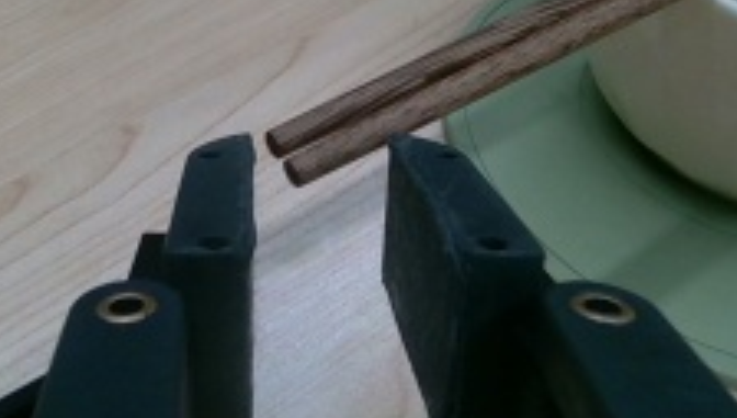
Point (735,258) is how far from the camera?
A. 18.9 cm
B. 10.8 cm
A.
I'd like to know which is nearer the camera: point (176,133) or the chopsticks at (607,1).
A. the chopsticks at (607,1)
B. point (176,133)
A.
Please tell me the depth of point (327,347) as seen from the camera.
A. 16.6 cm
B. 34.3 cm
A.
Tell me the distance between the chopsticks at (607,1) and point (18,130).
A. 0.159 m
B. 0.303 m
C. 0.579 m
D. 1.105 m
A.
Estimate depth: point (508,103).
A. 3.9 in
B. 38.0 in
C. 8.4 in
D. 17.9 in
C.
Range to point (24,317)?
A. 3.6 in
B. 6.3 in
B.
